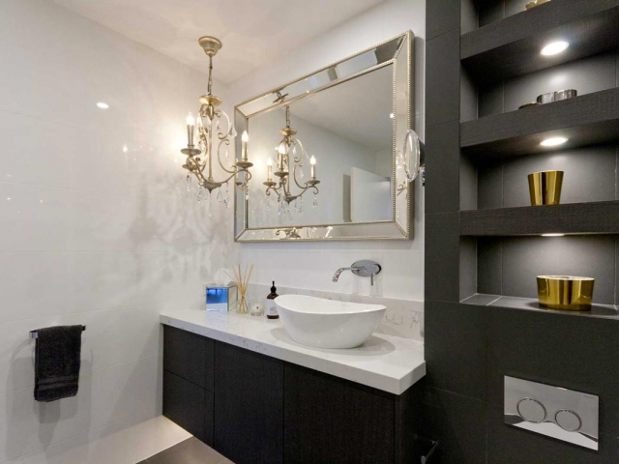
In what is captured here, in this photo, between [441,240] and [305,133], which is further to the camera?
[305,133]

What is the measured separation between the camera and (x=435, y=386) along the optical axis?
47.7 inches

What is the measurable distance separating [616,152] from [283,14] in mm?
1581

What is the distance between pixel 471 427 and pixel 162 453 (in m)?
1.81

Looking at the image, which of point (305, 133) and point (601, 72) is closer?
point (601, 72)

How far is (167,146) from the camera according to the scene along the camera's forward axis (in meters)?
2.07

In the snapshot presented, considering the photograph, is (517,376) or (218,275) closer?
(517,376)

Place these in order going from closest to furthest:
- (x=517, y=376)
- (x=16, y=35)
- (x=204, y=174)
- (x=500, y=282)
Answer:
1. (x=517, y=376)
2. (x=500, y=282)
3. (x=16, y=35)
4. (x=204, y=174)

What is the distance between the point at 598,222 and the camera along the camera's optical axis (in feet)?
3.03

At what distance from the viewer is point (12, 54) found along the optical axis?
150cm

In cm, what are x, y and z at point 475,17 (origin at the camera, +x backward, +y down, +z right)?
(-131, -86, 67)

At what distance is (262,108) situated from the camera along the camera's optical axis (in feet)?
7.10

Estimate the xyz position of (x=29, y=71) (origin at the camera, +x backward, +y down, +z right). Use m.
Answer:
(-1.54, -0.77, -1.33)

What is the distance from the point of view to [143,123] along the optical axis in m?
1.96

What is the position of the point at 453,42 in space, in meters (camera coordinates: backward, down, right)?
(-1.21, -0.71, 0.53)

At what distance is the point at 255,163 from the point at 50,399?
1.64 metres

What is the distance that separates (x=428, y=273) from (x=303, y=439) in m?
0.82

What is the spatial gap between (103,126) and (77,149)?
192 mm

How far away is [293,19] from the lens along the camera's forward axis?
5.75 ft

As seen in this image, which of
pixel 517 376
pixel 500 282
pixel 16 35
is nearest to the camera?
pixel 517 376

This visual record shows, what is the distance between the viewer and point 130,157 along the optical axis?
1.90 m

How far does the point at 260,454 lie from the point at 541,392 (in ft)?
3.73

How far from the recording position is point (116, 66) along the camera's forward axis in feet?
6.06
